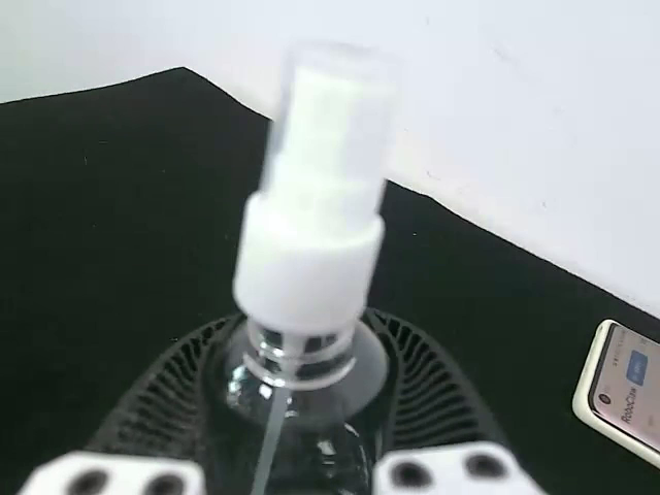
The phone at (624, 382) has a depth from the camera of 21.6 centimetres.
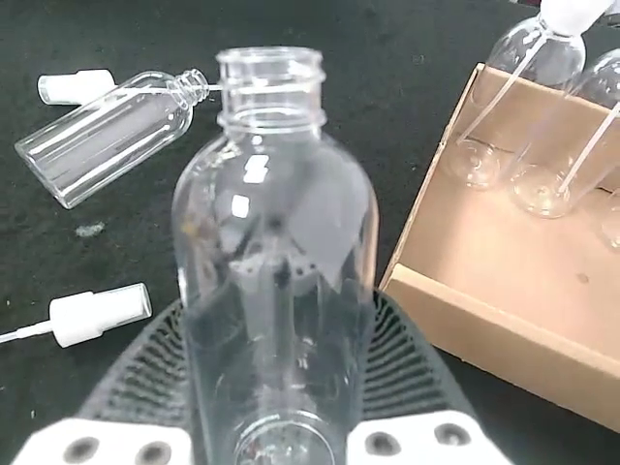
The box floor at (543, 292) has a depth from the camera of 23.5 centimetres.
